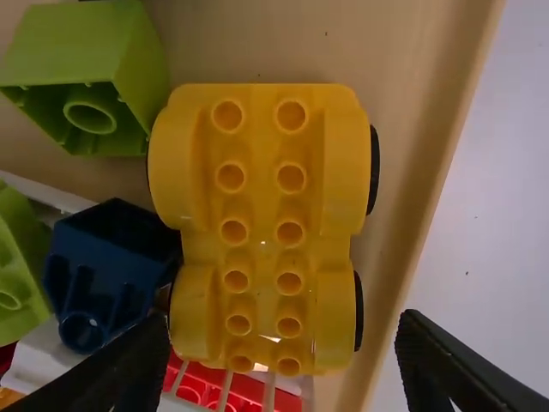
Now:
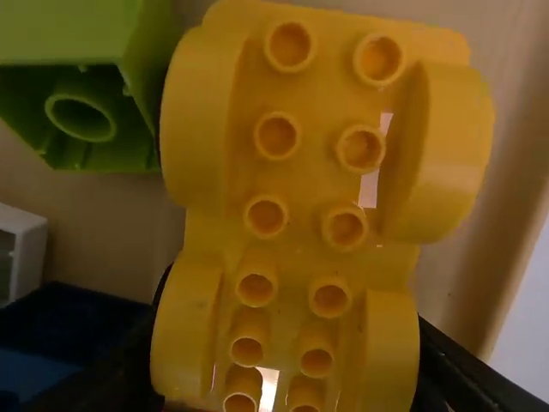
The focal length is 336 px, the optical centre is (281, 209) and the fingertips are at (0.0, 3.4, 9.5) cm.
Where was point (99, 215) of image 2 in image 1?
[110, 190]
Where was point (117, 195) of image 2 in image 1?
[122, 174]
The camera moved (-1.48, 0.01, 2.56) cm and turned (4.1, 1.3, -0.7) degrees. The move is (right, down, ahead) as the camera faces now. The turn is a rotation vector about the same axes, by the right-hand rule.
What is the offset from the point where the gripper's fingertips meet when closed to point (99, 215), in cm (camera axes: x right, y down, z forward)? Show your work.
Match in image 1: (110, 190)
Lens distortion: small
With the camera's turn undone = (110, 190) rotated by (-4.1, -1.3, 0.7) degrees = (101, 212)
Shift in y = 212 - 215 = -3 px, too small to triangulate
Depth ≈ 9.6 cm
Right of the camera = (x - centre x) · depth / focal length = (99 - 281) · 9.6 / 336 = -5.2 cm
Down from the camera = (y - centre y) · depth / focal length = (215 - 209) · 9.6 / 336 = 0.2 cm
From the fingertips = (right, down, depth) - fingertips = (-5.2, 0.2, 9.6) - (0.0, 3.4, 9.5) = (-5.2, -3.2, 0.1) cm
Between the fingers? no
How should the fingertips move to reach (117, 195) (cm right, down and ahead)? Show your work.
Match in image 1: (122, 174)
Lens distortion: small
With the camera's turn undone = (122, 174) rotated by (-4.1, -1.3, 0.7) degrees = (114, 196)
Shift in x = 114 - 117 = -3 px, too small to triangulate
Depth ≈ 9.4 cm
Right of the camera = (x - centre x) · depth / focal length = (117 - 281) · 9.4 / 336 = -4.6 cm
Down from the camera = (y - centre y) · depth / focal length = (195 - 209) · 9.4 / 336 = -0.4 cm
From the fingertips = (right, down, depth) - fingertips = (-4.6, -0.4, 9.4) - (0.0, 3.4, 9.5) = (-4.6, -3.8, -0.1) cm
Between the fingers? no
